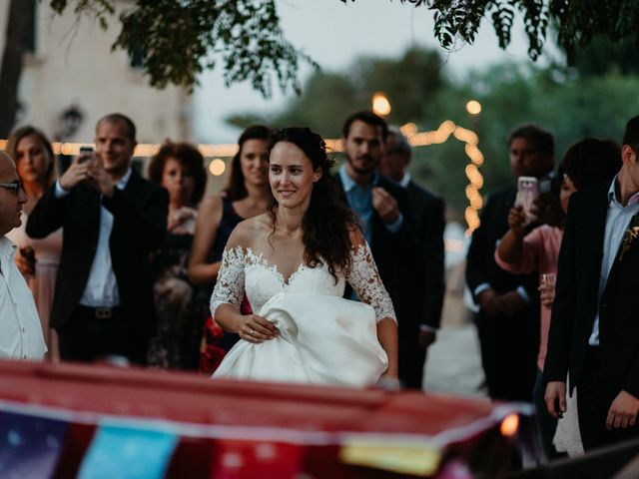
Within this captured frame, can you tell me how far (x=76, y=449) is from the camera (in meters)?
3.20

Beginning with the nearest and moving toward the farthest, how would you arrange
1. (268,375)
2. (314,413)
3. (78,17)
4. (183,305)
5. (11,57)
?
(314,413)
(268,375)
(78,17)
(183,305)
(11,57)

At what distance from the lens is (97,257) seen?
26.8 ft

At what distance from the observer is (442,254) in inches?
380

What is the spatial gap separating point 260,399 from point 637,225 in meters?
2.98

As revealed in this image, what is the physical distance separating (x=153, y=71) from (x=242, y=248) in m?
2.42

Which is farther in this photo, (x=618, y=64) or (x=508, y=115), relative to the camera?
(x=508, y=115)

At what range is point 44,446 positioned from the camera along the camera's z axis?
128 inches

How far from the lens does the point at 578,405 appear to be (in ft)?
19.2

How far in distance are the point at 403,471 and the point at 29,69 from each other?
117ft

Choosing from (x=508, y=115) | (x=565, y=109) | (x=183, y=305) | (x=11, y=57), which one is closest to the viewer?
(x=183, y=305)

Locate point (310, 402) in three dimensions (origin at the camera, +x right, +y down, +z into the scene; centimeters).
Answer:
(-2, 41, 308)

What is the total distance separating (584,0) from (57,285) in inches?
158

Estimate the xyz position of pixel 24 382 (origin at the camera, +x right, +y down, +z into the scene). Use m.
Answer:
(-0.81, 0.39, 3.34)

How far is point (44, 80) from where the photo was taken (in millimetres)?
37594

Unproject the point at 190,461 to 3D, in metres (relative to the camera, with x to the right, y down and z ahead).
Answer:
(-0.32, 0.56, 3.06)

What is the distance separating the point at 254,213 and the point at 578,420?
9.88ft

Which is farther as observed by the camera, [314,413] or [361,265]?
[361,265]

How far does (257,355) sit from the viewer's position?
5691mm

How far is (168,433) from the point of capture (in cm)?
305

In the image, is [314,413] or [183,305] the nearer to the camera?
[314,413]

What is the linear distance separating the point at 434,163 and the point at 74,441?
2781 inches

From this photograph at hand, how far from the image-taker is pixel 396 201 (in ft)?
28.8
